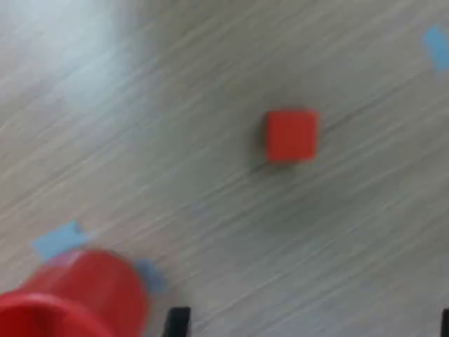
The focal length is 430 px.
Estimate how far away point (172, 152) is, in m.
0.26
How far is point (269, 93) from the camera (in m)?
0.25
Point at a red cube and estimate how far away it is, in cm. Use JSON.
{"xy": [292, 133], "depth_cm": 23.1}
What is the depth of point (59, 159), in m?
0.27
